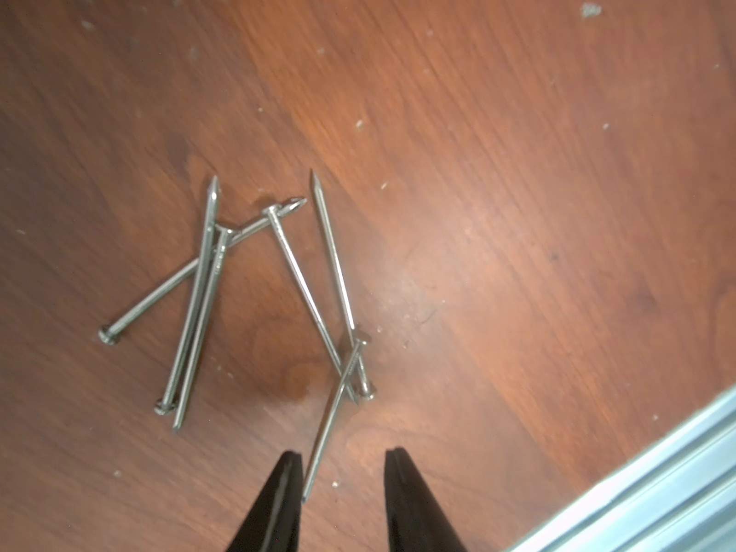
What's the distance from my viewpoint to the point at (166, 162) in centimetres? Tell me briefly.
About 9 centimetres.
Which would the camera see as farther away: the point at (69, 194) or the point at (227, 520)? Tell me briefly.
It's the point at (227, 520).
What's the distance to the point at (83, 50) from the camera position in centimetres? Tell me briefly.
Close to 8 centimetres.
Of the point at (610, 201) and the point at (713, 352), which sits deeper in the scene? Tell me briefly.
The point at (713, 352) is the farther one.
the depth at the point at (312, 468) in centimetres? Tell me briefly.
I'd say 12 centimetres.
